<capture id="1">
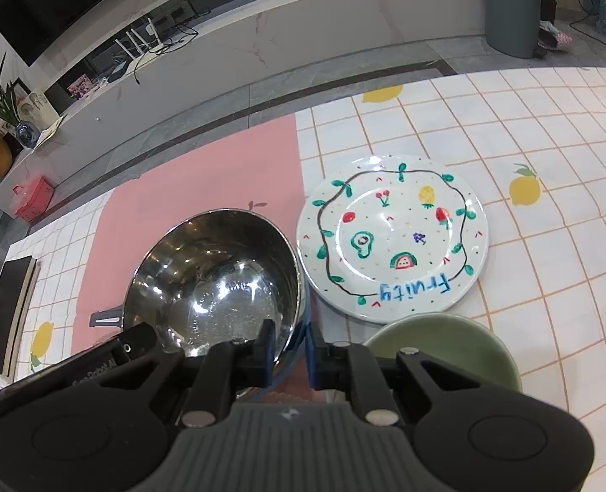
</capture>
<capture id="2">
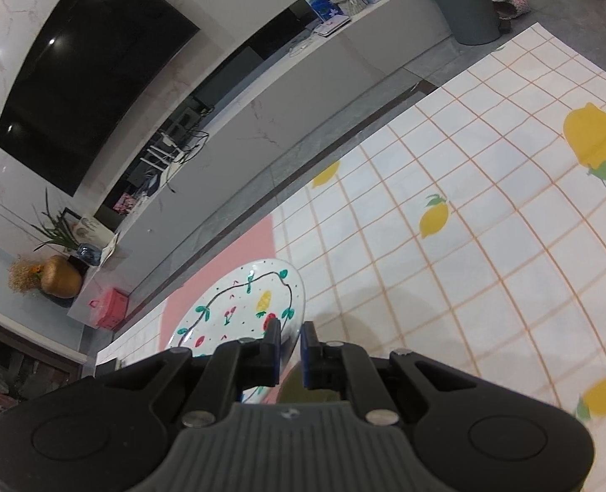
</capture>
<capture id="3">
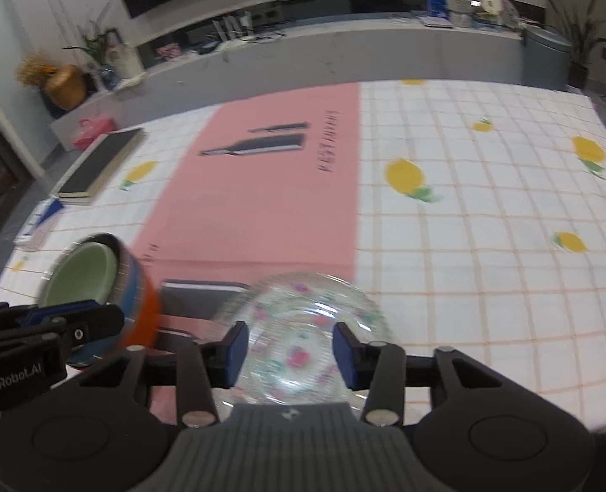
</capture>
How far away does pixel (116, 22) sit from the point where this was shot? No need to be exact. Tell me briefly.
Close to 1.35 m.
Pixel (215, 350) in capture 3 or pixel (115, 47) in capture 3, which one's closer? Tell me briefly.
Looks like pixel (215, 350) in capture 3.
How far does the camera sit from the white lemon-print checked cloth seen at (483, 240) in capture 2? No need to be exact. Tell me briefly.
Estimated at 0.24 m.
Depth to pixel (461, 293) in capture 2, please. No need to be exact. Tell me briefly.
Maybe 0.23 m.
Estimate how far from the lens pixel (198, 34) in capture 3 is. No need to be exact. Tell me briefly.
Maybe 1.49 m.
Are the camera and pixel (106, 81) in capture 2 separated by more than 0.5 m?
Yes
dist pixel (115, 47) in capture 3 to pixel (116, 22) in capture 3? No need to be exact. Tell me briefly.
Around 0.19 m, point to point.
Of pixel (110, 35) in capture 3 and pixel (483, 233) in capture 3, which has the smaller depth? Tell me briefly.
That's pixel (483, 233) in capture 3.
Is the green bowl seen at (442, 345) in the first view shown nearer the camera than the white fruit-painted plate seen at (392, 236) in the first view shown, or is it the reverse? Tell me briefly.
The green bowl is in front.
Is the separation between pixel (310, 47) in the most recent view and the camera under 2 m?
Yes
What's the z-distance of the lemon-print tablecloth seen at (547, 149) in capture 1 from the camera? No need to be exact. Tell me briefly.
Close to 0.22 m.
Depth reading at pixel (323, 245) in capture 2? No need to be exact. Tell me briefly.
Pixel (323, 245) in capture 2 sits about 0.37 m away.
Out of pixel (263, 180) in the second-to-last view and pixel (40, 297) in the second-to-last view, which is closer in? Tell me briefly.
I'd say pixel (263, 180) in the second-to-last view.
